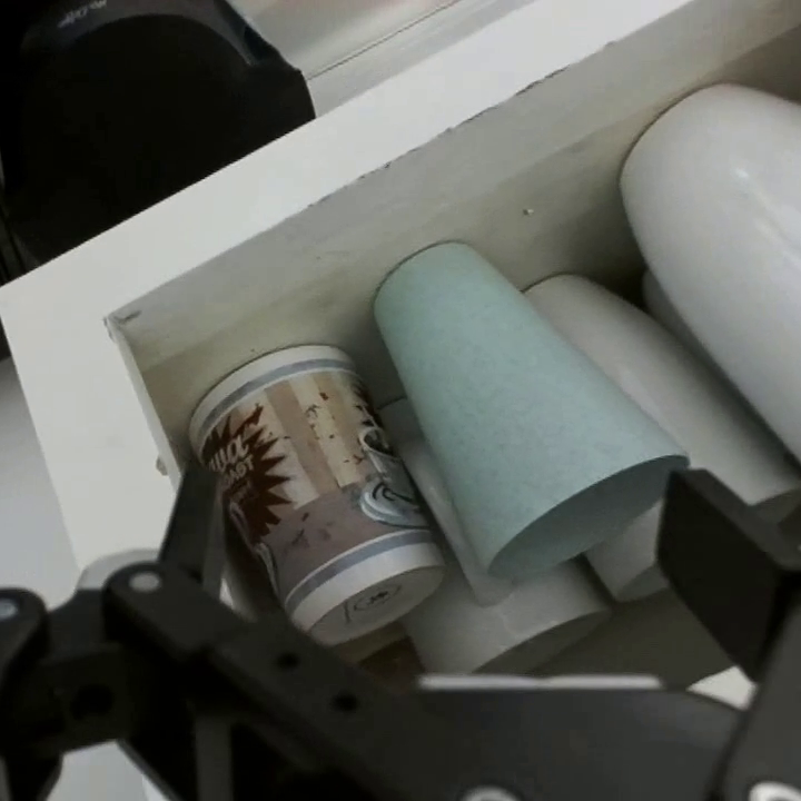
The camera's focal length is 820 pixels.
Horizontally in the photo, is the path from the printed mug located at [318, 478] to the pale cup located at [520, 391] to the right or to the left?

right

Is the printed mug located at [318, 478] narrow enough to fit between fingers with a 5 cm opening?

no

